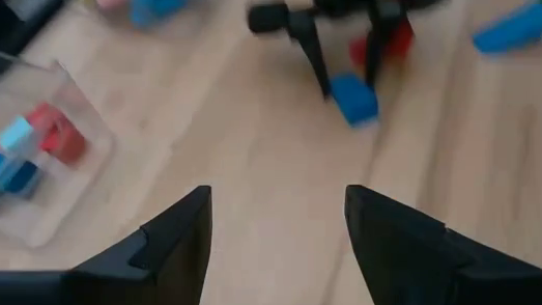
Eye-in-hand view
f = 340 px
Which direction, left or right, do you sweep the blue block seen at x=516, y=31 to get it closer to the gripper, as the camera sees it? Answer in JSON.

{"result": "left"}

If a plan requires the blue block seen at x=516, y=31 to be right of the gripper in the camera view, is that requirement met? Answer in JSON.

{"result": "yes"}

